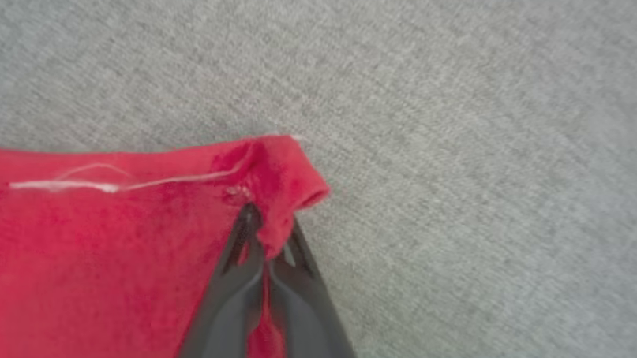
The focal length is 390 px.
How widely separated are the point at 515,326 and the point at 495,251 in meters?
0.022

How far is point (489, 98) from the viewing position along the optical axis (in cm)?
11.4

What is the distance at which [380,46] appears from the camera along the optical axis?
10.9cm

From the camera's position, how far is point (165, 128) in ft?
0.323

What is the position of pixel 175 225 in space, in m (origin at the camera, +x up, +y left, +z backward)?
(-0.012, 0.036, -0.093)

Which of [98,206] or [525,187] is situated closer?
[98,206]

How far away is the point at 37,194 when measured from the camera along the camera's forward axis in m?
0.087

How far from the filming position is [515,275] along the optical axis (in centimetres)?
11.4

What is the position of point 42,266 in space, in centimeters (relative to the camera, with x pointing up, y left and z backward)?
(-2.2, 6.9, -8.7)

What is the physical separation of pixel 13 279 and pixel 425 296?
10.7 centimetres

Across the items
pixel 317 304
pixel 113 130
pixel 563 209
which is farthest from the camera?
pixel 563 209

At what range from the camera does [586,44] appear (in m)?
0.120

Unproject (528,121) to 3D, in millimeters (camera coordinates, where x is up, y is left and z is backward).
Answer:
(16, -56, -116)

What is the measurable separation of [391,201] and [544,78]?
0.055 metres

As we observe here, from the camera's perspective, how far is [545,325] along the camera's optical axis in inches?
4.57

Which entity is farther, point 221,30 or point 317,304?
point 221,30

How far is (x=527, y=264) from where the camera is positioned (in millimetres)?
115

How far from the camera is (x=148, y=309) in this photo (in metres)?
0.092

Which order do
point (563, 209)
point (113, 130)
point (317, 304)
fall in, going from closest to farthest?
point (317, 304)
point (113, 130)
point (563, 209)

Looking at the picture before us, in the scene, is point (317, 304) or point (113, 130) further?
point (113, 130)

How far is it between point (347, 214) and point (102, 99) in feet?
0.238
